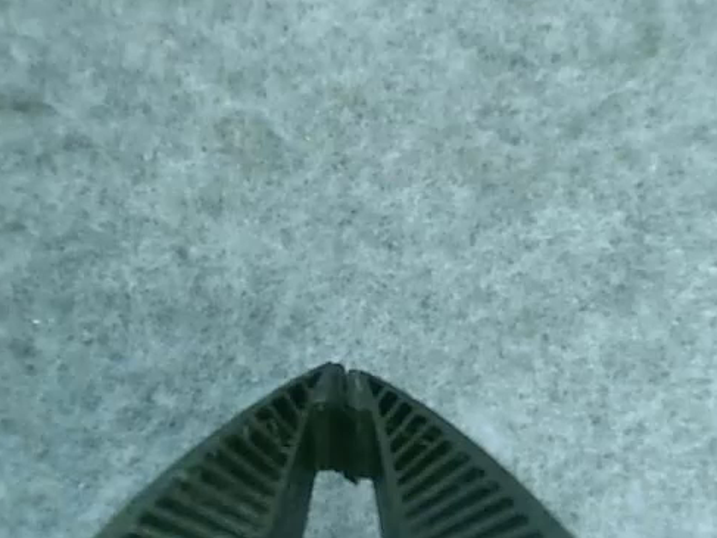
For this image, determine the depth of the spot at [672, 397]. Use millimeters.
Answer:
132 millimeters
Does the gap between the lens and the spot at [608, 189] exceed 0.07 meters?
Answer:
yes
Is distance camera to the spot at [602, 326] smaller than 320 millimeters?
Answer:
yes
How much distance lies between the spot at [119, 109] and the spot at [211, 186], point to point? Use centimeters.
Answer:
2.6 centimeters
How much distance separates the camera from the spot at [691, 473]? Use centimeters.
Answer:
12.9 centimeters
